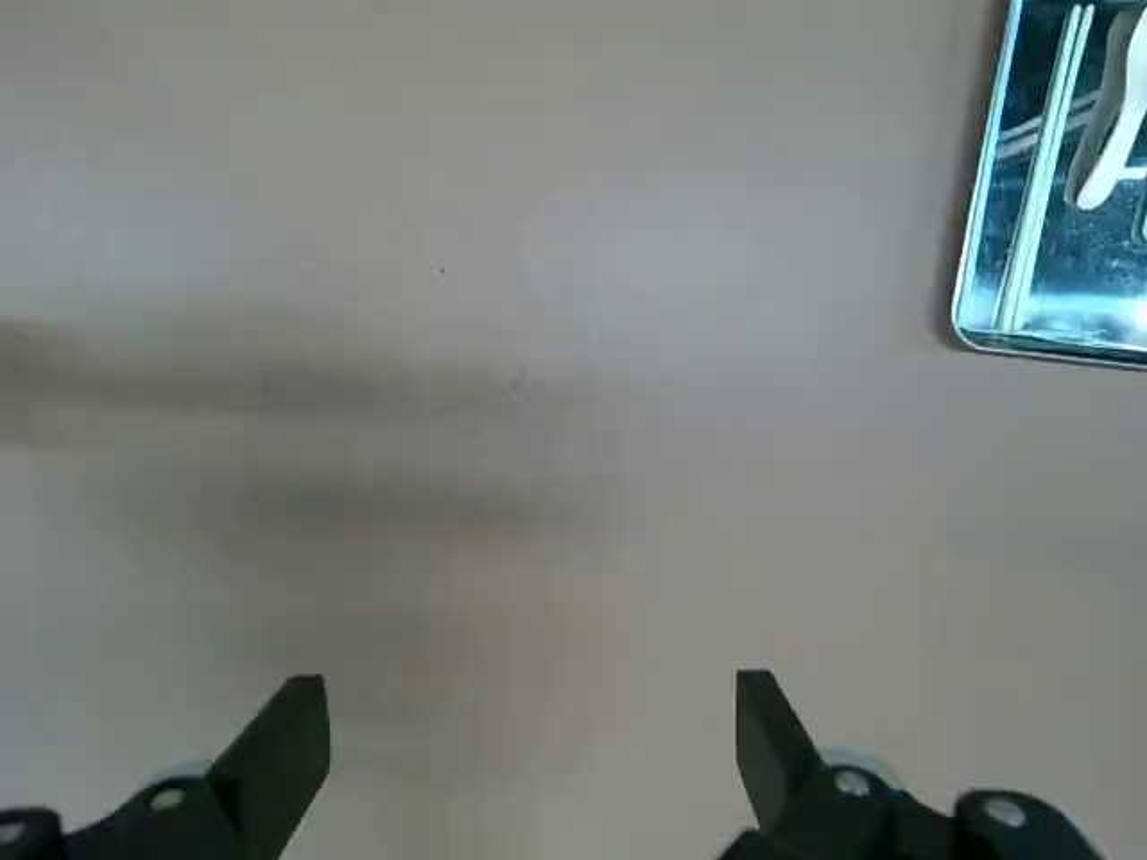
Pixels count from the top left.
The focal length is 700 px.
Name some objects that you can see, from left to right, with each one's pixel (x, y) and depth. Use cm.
1. clear glass tray: [1085, 300]; 51.3 cm
2. white plastic utensil: [1103, 115]; 49.5 cm

